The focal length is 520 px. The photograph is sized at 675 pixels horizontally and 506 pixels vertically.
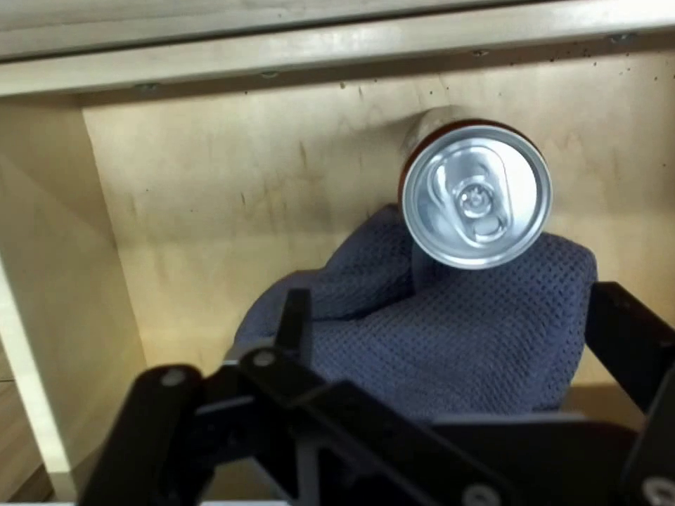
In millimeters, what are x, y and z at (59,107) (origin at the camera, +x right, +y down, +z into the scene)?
(-153, -80, 288)

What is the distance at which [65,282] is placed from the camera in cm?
29.0

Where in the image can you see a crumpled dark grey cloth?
(433, 344)

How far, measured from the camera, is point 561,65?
264 mm

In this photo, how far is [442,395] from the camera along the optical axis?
0.930ft

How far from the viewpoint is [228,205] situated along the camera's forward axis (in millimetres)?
313

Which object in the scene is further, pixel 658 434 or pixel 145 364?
pixel 145 364

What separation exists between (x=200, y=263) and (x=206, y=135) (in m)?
0.080

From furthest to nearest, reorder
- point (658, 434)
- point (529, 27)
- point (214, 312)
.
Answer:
point (214, 312)
point (529, 27)
point (658, 434)

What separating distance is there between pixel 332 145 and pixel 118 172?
132 millimetres

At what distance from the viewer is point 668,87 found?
26.1 centimetres

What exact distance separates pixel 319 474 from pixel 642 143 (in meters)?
0.259

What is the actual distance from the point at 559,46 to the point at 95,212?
0.905ft

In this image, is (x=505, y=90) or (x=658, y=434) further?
(x=505, y=90)

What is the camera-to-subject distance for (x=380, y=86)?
0.280 meters

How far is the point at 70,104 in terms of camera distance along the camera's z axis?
297 millimetres

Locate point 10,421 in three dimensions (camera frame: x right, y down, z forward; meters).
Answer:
(-0.234, 0.121, 0.378)

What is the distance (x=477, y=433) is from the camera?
9.3 centimetres
